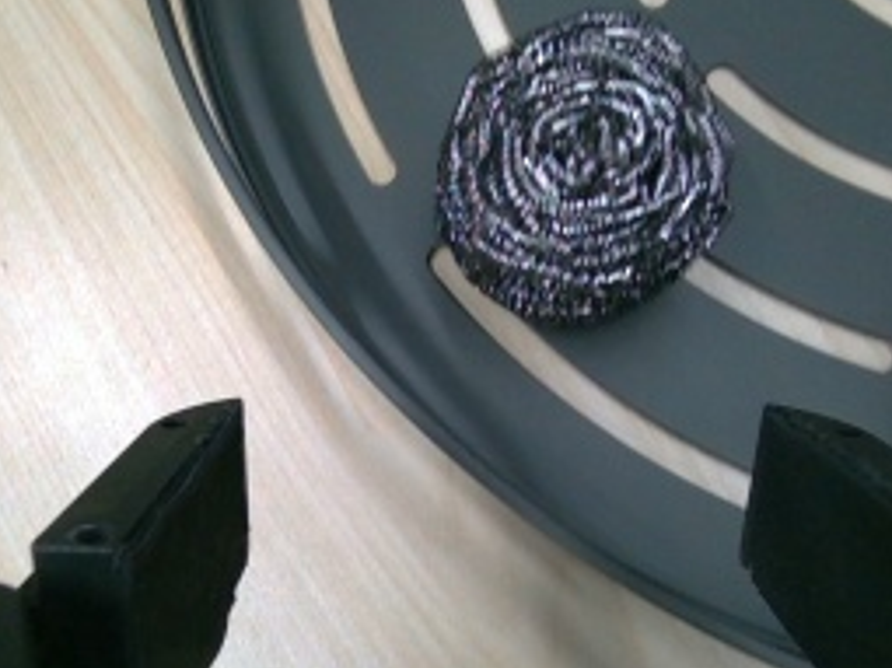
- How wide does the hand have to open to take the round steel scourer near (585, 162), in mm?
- 58 mm
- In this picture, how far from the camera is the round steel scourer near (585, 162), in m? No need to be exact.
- 0.14 m
